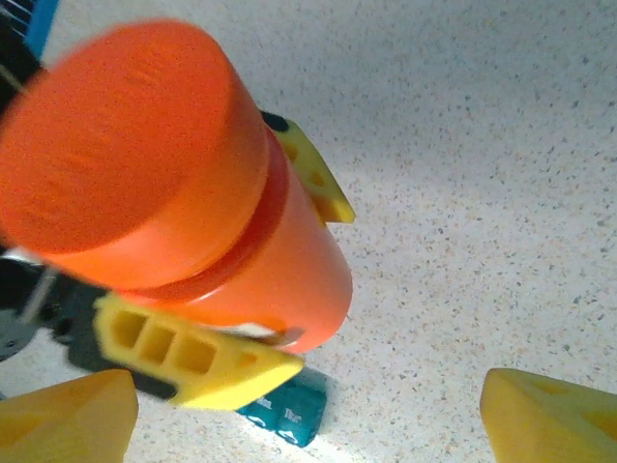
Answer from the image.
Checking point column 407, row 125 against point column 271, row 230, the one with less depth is point column 271, row 230.
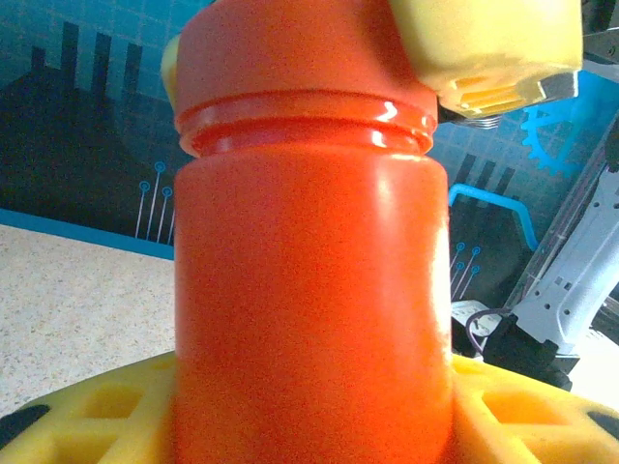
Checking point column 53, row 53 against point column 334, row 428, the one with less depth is point column 334, row 428.
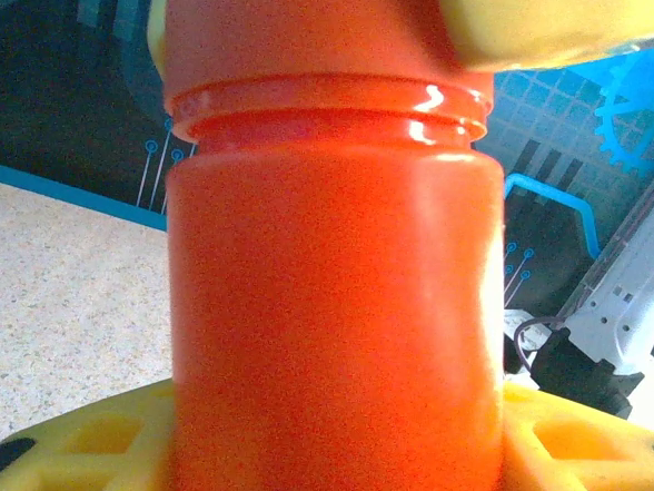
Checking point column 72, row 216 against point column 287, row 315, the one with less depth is point column 287, row 315.
